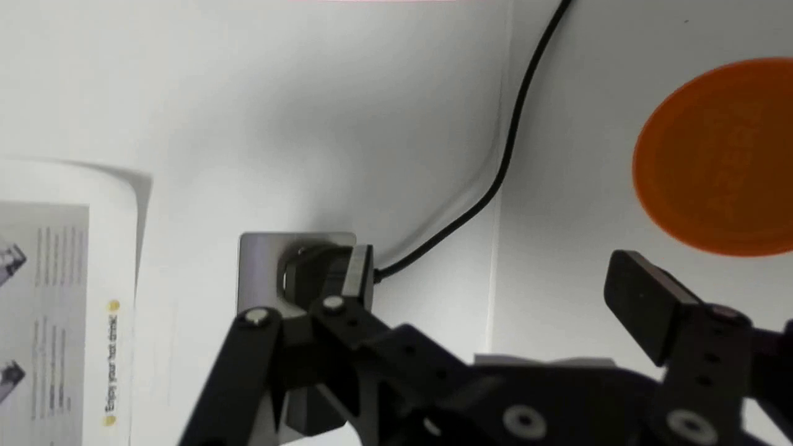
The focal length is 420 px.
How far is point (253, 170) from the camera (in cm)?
26.9
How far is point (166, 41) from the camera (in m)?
0.235
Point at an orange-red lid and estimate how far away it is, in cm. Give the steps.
Position in the image: (714, 146)
Opposite edges: (713, 70), (713, 252)
Apparent size = 252 - 70 = 182 px
Actual size ~ 7.9 cm
Depth = focal length * actual size / apparent size = 420 * 7.9 / 182 = 18.2 cm
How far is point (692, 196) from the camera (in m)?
0.193
